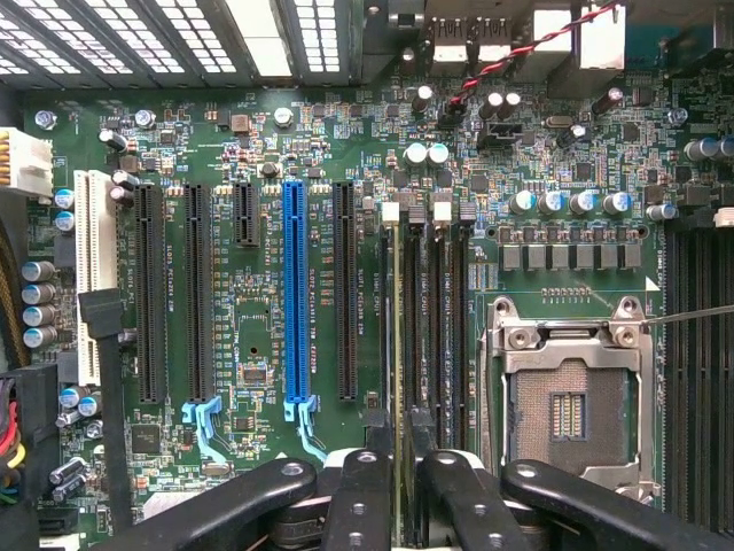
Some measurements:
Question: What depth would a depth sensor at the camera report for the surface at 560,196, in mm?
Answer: The surface at 560,196 appears at a camera distance of 187 millimeters.

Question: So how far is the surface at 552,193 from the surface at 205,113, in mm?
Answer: distance from the surface at 552,193 to the surface at 205,113 is roughly 150 millimeters

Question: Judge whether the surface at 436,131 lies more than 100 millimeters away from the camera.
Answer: Yes

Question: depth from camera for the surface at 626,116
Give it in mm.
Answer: Seen from the camera, the surface at 626,116 lies at a depth of 195 millimeters.

